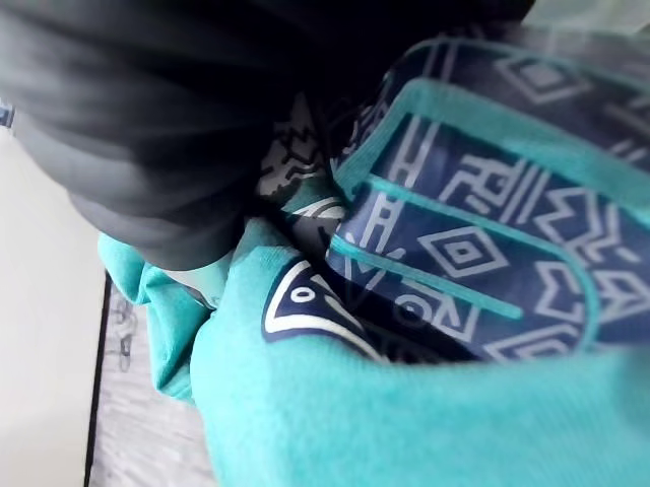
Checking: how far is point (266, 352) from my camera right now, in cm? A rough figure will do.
6 centimeters.

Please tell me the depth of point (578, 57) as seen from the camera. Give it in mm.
64 millimeters.

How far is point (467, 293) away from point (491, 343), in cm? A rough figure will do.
1 centimeter.

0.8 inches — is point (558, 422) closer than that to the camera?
No.

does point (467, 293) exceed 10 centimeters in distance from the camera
No.

